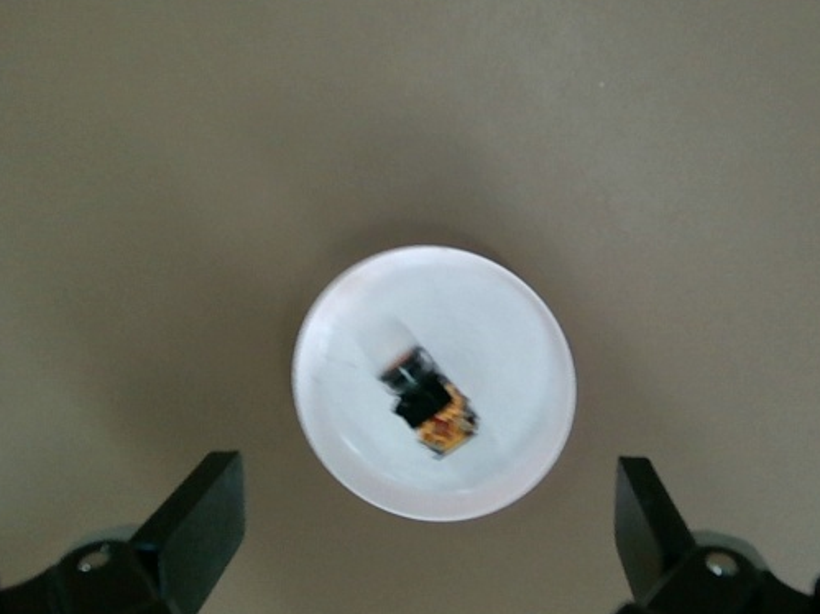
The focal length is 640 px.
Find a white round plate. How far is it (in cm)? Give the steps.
Position in the image: (493, 337)
Edges: (293, 383), (574, 383)
Size in the image = 574 - 293 = 281 px
Actual size ≈ 18.7 cm
Depth = focal length × actual size / size in the image = 640 × 18.7 / 281 = 42.6 cm
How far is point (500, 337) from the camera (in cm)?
42.2
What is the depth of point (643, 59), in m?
0.402
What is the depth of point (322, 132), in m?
0.425
